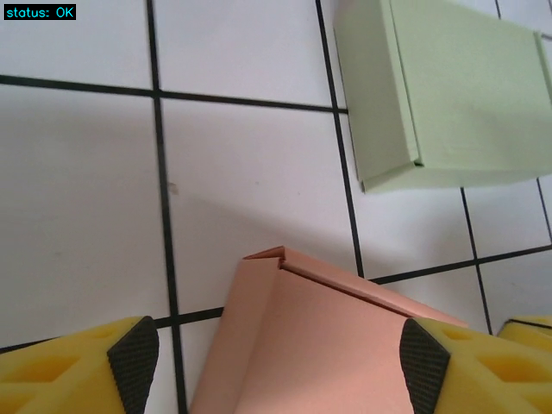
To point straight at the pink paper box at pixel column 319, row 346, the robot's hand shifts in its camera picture down.
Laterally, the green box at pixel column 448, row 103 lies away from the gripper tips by 0.090 metres right.
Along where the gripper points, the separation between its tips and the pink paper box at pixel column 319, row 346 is 0.020 metres.
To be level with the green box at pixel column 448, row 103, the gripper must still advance 0.117 metres.
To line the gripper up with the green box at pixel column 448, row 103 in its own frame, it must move 0.042 metres up.
